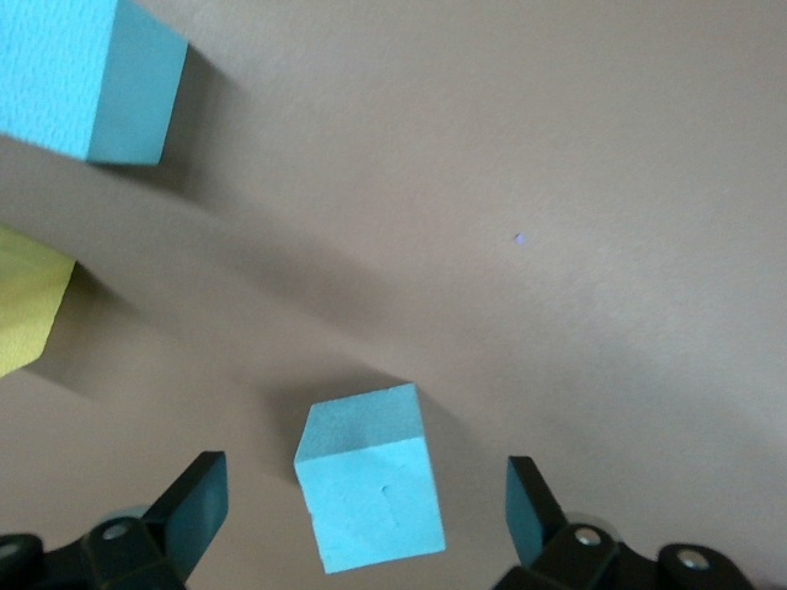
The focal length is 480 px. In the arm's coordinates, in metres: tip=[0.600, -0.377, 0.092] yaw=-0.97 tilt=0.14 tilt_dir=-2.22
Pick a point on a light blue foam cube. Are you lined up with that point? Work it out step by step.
Light blue foam cube: pixel (362, 460)
Going straight down, the gripper lands at: (370, 375)
Gap right in the picture ≈ -0.003 m
Gap up in the picture ≈ -0.017 m
Picture right, in the arm's axes = (cos(yaw), sin(yaw)) = (cos(-0.97), sin(-0.97)) = (0.565, -0.825)
Picture up, in the arm's axes = (-sin(yaw), cos(yaw)) = (0.825, 0.565)
Move = gap right * picture right + gap up * picture up = -0.003 * (0.565, -0.825) + (-0.017) * (0.825, 0.565) = (-0.016, -0.007) m
New position = tip + move = (0.600, -0.377) + (-0.016, -0.007) = (0.584, -0.384) m
Length of the move = sqrt((-0.016)^2 + (-0.007)^2) = 0.017 m
Lined up (within 0.02 m)? 0.017 < 0.02, so yes
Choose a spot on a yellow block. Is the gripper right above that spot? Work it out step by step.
Yellow block: pixel (33, 271)
Going straight down, the gripper lands at: (370, 375)
Gap right in the picture ≈ -0.148 m
Gap up in the picture ≈ 0.066 m
Picture right, in the arm's axes = (cos(yaw), sin(yaw)) = (cos(-0.97), sin(-0.97)) = (0.565, -0.825)
Picture up, in the arm's axes = (-sin(yaw), cos(yaw)) = (0.825, 0.565)
Move = gap right * picture right + gap up * picture up = -0.148 * (0.565, -0.825) + 0.066 * (0.825, 0.565) = (-0.029, 0.159) m
New position = tip + move = (0.600, -0.377) + (-0.029, 0.159) = (0.571, -0.218) m
Length of the move = sqrt((-0.029)^2 + 0.159^2) = 0.162 m
Lined up (within 0.02 m)? 0.162 >= 0.02, so no
